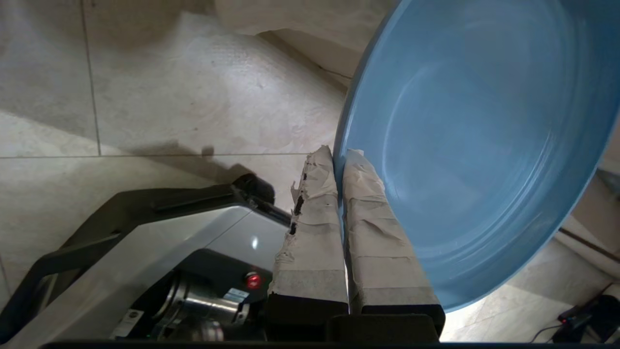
> Distance from camera to the spot at pixel [226, 284] minus distance to the light-blue plate seen at [479, 146]: what is it? [inches] Reply in plain English.
The extra depth of the spot at pixel [226, 284] over the light-blue plate seen at [479, 146] is 13.8 in.
> Distance from camera to the spot at pixel [211, 262] minus distance to the spot at pixel [476, 161]: what is it? [inches] Reply in plain English.
The extra depth of the spot at pixel [211, 262] over the spot at pixel [476, 161] is 12.1 in.
> Distance from camera to the spot at pixel [586, 300] minus distance to the spot at pixel [513, 286]: what is it? [inches] Reply in plain English.
The extra depth of the spot at pixel [586, 300] over the spot at pixel [513, 286] is 24.7 in.
> Distance from camera to the spot at pixel [152, 132] minus distance to the spot at pixel [94, 314]: what is it? [inches] Reply in plain English.
The extra depth of the spot at pixel [152, 132] over the spot at pixel [94, 314] is 6.3 in.
> If I drew a straight line from the spot at pixel [211, 262] to the light-blue plate seen at [479, 146], how long would it be? [inches] Reply in plain English.
Straight-line distance, the spot at pixel [211, 262] to the light-blue plate seen at [479, 146]: 17.1 in.
